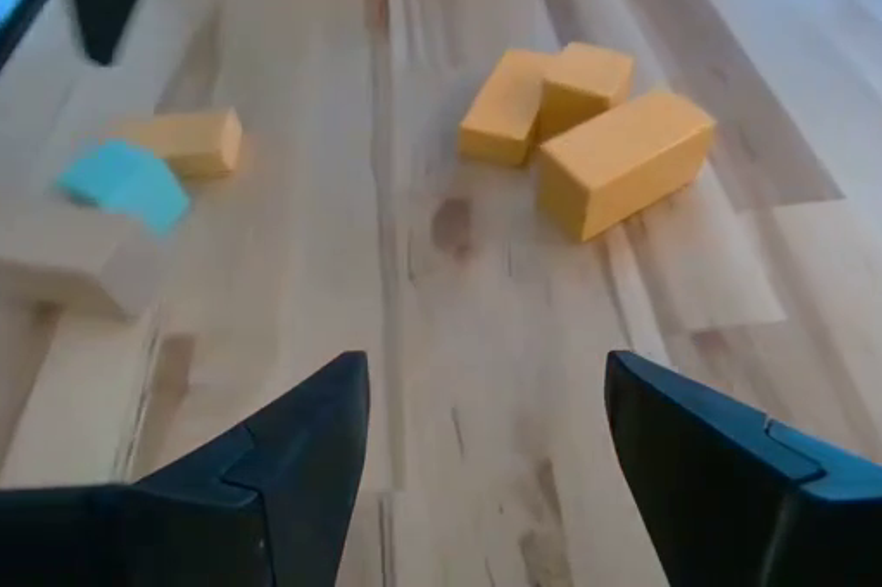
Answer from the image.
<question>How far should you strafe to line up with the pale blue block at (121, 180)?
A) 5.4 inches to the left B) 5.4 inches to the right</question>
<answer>A</answer>
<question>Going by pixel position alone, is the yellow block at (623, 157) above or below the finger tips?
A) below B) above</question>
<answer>B</answer>
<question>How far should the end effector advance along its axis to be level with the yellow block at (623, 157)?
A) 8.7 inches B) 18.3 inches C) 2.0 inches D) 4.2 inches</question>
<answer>D</answer>
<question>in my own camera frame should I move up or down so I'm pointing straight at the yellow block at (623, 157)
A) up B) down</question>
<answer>A</answer>
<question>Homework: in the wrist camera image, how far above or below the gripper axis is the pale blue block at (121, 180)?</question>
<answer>0.6 inches up</answer>
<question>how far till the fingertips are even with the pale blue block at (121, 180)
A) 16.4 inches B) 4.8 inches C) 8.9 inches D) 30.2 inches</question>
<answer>B</answer>
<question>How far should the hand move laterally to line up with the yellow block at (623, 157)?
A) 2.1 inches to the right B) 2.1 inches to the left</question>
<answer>A</answer>
